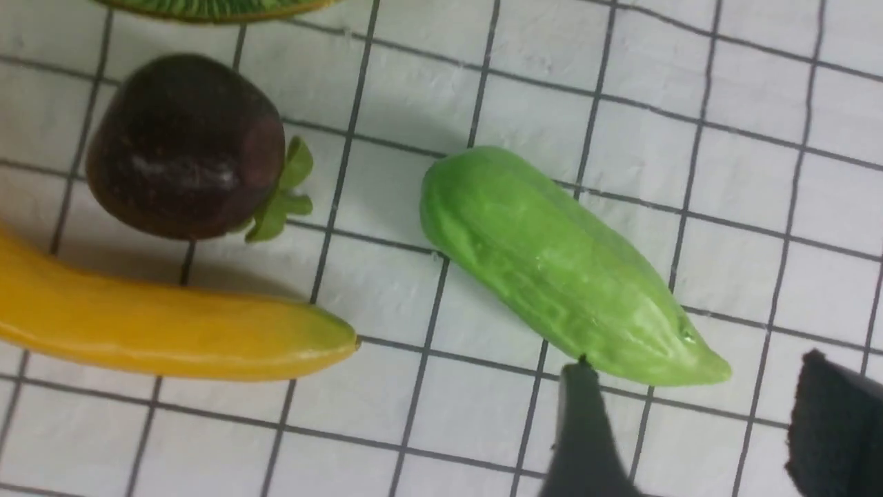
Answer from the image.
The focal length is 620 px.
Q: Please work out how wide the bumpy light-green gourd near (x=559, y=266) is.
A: 46 mm
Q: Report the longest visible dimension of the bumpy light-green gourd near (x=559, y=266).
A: 127 mm
